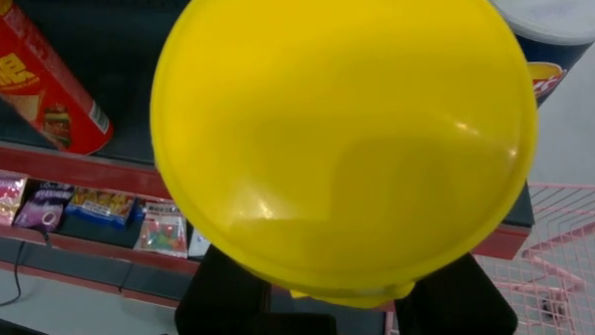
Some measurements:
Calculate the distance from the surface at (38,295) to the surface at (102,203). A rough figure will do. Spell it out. twenty-seven inches
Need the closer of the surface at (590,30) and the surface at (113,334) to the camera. the surface at (590,30)
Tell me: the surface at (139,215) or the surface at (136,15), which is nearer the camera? the surface at (136,15)
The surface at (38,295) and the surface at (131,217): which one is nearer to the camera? the surface at (131,217)
